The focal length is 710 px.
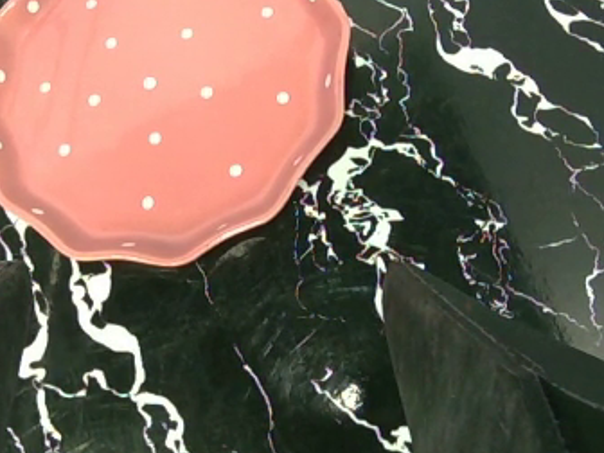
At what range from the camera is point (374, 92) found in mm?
351

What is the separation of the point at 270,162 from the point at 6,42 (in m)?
0.161

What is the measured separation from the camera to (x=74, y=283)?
346 millimetres

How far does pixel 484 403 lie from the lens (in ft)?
0.330

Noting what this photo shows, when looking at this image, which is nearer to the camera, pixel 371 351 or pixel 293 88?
pixel 371 351

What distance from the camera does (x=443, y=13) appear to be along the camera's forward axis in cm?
35.6

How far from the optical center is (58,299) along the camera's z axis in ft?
1.131

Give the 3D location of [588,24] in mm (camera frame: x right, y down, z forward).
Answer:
(135, -97, 347)

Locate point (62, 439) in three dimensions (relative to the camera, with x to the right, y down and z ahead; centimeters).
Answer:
(-11.4, 10.2, 32.9)

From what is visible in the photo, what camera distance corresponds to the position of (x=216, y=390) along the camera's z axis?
32.7 centimetres

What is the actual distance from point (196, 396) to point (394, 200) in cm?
13.0

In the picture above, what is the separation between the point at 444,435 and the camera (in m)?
0.117

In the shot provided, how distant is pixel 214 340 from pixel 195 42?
0.497 ft

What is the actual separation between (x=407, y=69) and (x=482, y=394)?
272 mm

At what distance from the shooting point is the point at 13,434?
1.089ft

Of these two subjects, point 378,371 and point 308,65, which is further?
point 308,65

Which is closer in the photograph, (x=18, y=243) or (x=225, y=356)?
(x=225, y=356)

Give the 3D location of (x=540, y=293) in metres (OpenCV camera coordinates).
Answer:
(0.102, 0.029, 0.323)

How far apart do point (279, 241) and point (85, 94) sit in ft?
0.424

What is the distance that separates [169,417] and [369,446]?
9.1 centimetres

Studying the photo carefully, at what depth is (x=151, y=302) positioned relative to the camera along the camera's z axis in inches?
13.36
